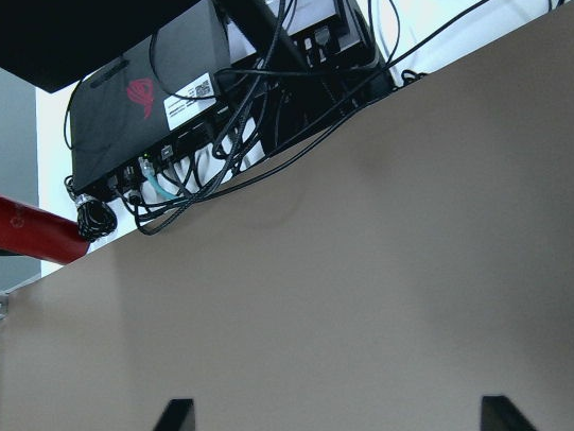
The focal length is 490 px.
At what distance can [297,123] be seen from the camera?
50.7cm

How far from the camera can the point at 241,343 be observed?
430mm

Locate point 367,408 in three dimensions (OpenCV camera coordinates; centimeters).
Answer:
(6.1, 14.5, 36.7)

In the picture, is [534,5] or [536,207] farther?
[534,5]

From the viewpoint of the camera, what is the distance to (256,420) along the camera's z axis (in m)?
0.404

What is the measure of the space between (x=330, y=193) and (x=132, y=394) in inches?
10.43

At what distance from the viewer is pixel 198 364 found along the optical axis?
0.443 metres

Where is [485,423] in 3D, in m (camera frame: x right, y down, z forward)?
(0.056, 0.058, 0.136)

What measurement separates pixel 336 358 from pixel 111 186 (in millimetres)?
349

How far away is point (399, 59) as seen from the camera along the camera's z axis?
1.616 feet

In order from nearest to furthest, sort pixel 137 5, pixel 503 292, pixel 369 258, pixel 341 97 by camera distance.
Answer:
pixel 503 292 → pixel 369 258 → pixel 137 5 → pixel 341 97

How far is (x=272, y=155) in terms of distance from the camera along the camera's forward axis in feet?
1.587

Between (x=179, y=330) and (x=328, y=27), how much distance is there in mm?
328

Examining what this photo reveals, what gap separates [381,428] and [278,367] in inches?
3.81

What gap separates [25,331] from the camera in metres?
0.545

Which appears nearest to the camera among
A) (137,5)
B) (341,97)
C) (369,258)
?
(369,258)

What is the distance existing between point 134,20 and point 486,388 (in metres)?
0.419

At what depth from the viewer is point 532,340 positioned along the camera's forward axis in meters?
0.335

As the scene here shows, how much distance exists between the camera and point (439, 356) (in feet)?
1.174

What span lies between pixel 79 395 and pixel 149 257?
6.04 inches

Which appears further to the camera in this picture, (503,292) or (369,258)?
(369,258)

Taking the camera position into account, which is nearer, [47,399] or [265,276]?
[265,276]

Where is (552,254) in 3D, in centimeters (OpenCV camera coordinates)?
(19.1, 2.8, 35.1)
